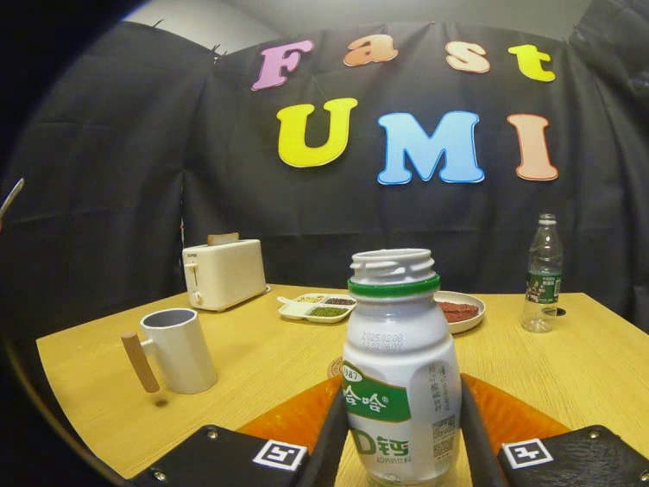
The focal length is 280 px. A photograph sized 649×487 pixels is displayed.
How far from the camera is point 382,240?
32.49 inches

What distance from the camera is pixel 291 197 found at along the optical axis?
36.62 inches

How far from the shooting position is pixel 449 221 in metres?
0.756

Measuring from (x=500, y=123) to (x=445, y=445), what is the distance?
94.2 cm

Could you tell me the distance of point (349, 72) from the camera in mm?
849

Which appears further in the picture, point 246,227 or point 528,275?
point 246,227

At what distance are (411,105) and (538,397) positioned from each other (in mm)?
919

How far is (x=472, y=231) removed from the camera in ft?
2.409

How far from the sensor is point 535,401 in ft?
0.623

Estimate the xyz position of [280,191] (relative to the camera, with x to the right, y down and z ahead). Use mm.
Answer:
(-157, -201, 945)

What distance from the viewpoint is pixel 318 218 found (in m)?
0.898

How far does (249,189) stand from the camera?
98.8cm

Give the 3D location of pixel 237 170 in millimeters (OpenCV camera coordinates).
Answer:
(-340, -310, 1005)

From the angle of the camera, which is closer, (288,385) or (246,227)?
(288,385)

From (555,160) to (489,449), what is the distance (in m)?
0.950

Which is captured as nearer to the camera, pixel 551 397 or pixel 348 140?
pixel 551 397

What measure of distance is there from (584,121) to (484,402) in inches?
42.66

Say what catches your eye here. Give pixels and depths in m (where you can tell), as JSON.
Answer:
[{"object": "round tan disc", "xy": [336, 369]}, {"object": "wooden table", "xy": [625, 377], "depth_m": 0.149}, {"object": "clear water bottle", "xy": [543, 278]}, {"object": "white plastic juice bottle", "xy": [400, 386], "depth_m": 0.091}, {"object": "white cup", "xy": [180, 351], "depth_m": 0.266}, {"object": "plate", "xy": [461, 309], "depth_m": 0.469}]
